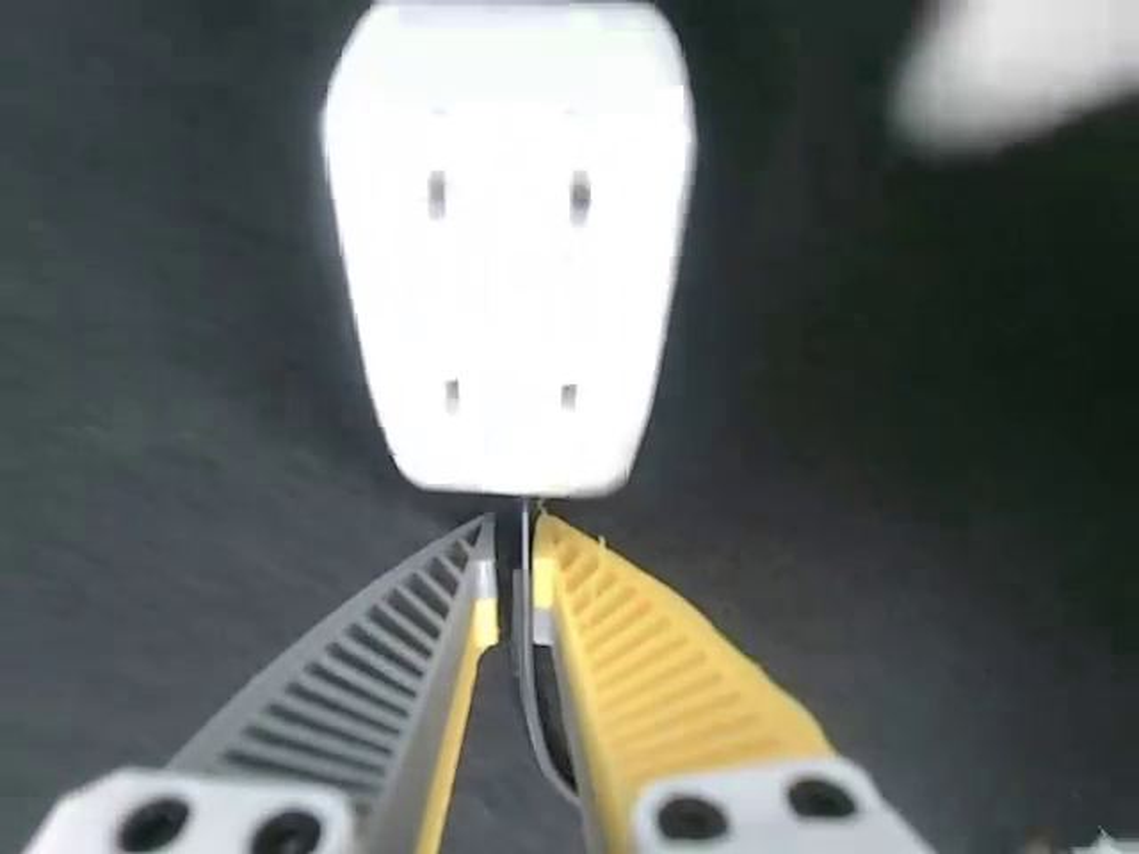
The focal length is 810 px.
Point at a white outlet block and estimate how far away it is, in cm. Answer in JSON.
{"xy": [511, 143], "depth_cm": 6.7}
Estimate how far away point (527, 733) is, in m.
0.148
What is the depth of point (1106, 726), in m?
0.172
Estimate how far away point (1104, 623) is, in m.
0.150
